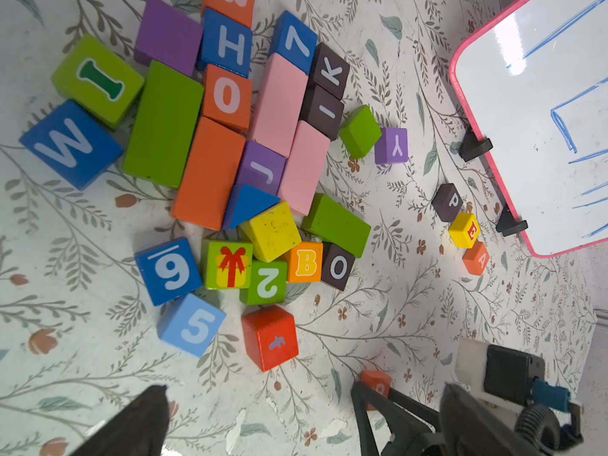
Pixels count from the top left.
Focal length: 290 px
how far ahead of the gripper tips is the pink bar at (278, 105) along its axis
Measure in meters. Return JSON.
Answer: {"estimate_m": 0.155}
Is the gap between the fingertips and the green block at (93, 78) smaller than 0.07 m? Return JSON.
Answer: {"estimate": false}
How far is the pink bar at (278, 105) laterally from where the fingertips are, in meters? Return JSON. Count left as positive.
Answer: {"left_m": 0.023}
